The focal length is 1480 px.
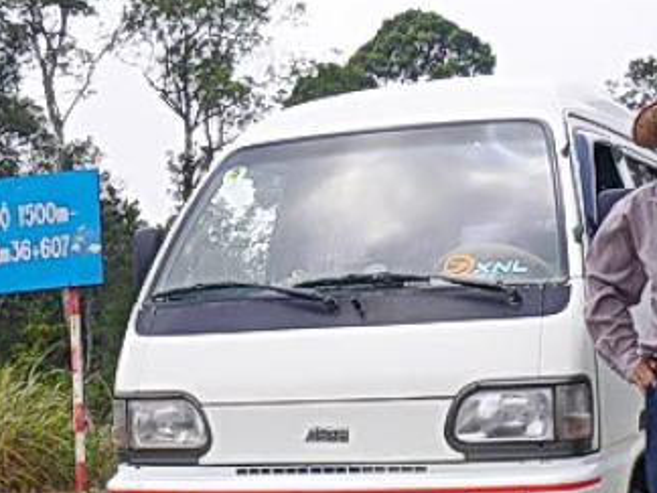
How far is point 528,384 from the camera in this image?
4.41 m

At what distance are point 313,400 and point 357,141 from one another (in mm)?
1235

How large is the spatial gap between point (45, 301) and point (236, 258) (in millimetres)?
31860

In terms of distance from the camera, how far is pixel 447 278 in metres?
4.72

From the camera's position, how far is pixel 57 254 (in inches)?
495

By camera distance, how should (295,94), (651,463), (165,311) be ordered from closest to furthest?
(651,463)
(165,311)
(295,94)

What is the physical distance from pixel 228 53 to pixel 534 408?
101ft

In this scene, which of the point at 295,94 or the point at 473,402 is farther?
the point at 295,94

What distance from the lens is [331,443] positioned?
14.8 feet

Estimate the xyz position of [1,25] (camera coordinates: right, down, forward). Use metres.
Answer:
(-7.65, -5.16, 34.21)

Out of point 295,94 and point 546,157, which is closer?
point 546,157

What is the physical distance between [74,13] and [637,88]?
16693mm

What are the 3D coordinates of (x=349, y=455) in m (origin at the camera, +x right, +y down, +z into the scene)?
(0.06, 0.64, 4.50)

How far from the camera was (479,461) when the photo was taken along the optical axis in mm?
4414

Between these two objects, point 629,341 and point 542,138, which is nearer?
point 629,341

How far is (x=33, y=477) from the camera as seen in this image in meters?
13.2

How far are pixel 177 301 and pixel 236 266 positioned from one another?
31cm

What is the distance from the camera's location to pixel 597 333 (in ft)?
14.0

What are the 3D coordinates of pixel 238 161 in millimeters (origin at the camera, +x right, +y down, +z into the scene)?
(-344, -324, 5617)

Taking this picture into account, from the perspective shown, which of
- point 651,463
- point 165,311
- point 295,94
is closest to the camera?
point 651,463

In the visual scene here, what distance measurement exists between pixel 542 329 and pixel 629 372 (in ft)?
1.44

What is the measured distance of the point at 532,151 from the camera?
5156 millimetres

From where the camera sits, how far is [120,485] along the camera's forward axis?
187 inches
